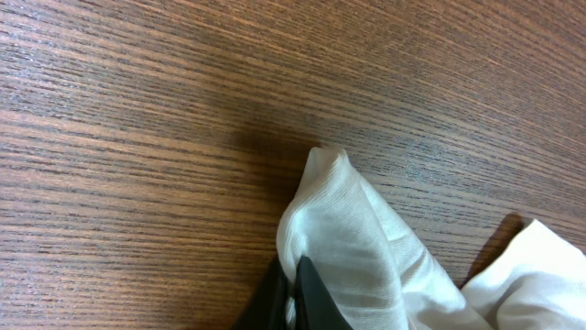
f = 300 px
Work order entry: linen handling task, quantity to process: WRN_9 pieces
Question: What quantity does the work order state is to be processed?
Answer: The quantity to be processed is WRN_9 pieces.

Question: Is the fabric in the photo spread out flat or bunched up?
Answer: The fabric is bunched up.

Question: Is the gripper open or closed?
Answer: Closed, or nearly so

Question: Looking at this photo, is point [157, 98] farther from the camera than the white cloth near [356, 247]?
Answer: nope

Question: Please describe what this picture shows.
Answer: The picture shows white cloth lying on a brown surface with a wood grain, with the dark tips of a gripper at the bottom edge.

